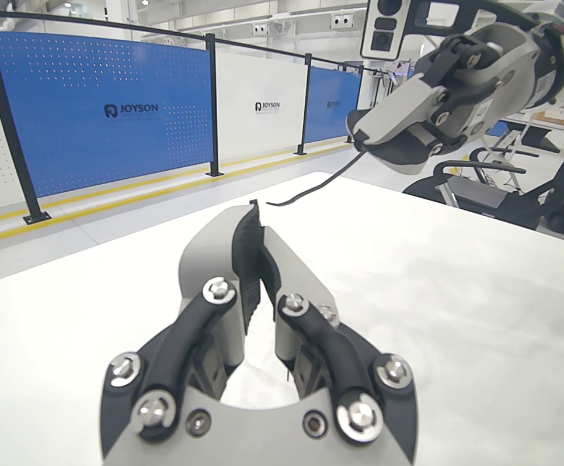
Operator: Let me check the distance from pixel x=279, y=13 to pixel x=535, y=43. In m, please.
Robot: Somewhere around 6.27 metres.
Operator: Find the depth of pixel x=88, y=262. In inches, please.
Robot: About 14 inches from the camera.
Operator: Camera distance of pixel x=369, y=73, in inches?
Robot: Roughly 158 inches from the viewpoint.
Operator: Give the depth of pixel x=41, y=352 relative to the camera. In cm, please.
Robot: Approximately 23 centimetres.
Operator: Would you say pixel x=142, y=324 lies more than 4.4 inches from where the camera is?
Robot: yes
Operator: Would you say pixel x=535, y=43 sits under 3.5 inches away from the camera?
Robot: no
